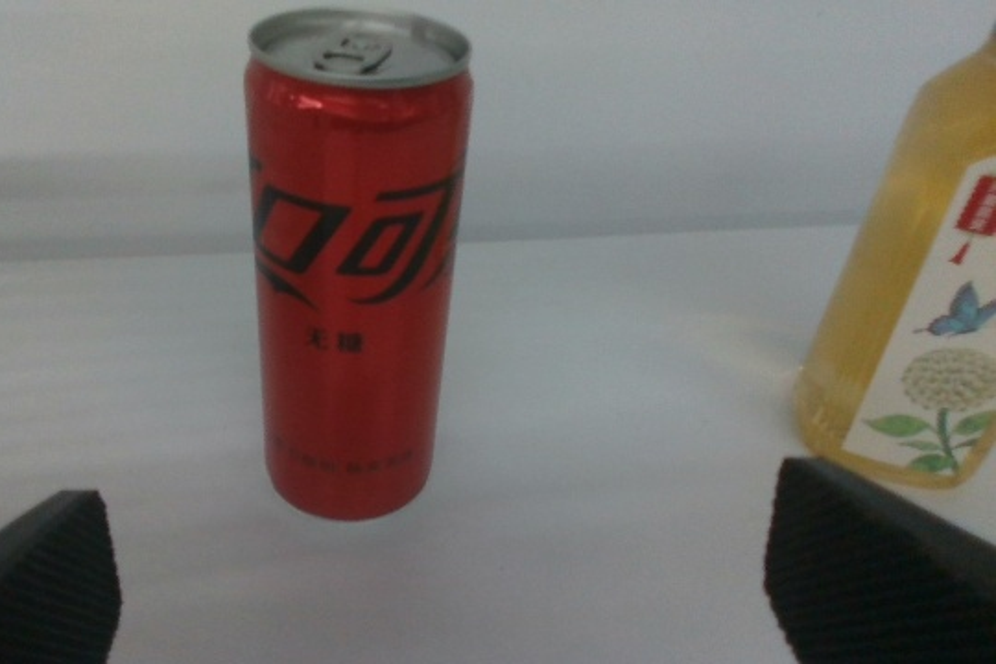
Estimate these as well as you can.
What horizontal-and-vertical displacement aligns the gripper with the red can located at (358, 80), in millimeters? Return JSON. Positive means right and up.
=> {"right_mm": -14, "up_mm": 55}
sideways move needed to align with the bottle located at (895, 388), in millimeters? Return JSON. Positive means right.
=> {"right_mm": 158}
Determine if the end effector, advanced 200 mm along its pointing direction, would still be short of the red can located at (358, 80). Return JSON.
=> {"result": false}
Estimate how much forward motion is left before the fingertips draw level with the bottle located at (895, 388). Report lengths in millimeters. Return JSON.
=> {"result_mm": 150}
